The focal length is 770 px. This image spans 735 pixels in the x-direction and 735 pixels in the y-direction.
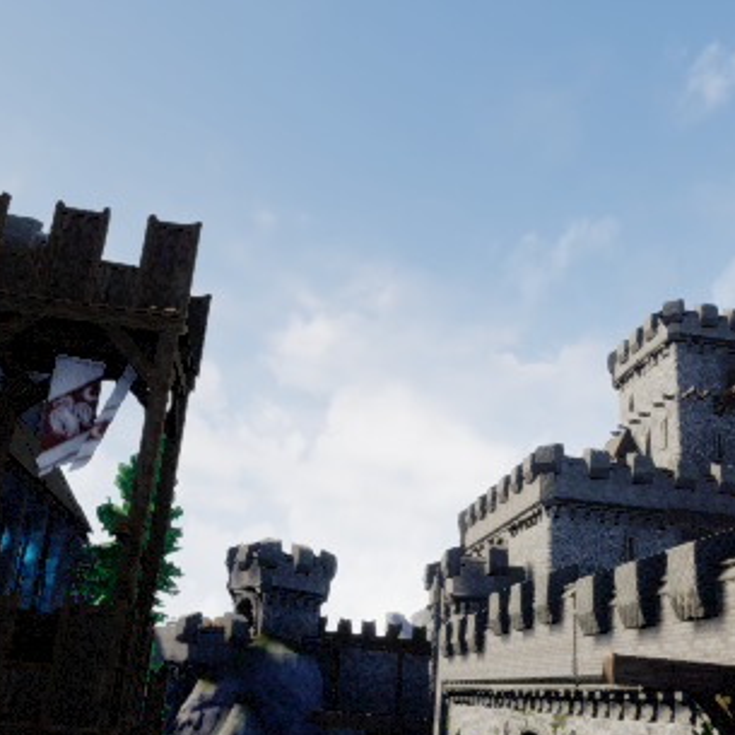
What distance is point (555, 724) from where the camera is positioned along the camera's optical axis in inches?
1082

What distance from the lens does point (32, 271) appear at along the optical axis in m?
15.8

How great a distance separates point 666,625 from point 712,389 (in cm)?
4463

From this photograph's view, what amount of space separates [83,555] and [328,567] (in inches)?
809

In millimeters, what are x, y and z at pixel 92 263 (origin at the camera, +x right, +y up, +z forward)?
(-5626, 2002, 16128)

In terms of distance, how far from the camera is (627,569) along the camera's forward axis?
71.8 ft

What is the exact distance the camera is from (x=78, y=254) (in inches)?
639

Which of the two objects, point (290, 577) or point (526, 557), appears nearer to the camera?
point (526, 557)

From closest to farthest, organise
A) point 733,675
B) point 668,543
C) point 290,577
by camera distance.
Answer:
point 733,675 < point 668,543 < point 290,577

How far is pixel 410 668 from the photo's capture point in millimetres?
57692

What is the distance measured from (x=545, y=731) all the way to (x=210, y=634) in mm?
30557

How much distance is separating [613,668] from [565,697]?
66.4ft

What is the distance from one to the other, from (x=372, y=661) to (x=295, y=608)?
301 inches

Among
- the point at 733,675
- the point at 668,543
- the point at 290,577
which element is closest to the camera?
the point at 733,675

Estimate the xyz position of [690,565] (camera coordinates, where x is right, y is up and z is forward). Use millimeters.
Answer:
(8005, -4990, 18698)

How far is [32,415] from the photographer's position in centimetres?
3824

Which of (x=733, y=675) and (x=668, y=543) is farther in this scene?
(x=668, y=543)

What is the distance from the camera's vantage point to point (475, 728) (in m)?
37.1

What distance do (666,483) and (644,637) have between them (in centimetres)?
3128

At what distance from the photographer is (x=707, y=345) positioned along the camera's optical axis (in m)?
62.0

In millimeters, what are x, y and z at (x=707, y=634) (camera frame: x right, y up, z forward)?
(8355, -6652, 18333)

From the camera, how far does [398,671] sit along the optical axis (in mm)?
57418
